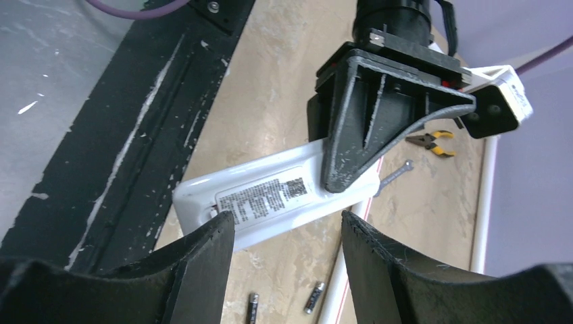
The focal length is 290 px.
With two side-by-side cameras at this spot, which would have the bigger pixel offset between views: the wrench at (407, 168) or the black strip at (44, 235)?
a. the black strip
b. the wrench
a.
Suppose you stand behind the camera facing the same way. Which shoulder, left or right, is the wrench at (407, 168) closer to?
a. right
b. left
a.
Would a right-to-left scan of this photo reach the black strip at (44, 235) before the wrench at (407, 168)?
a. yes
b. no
b.
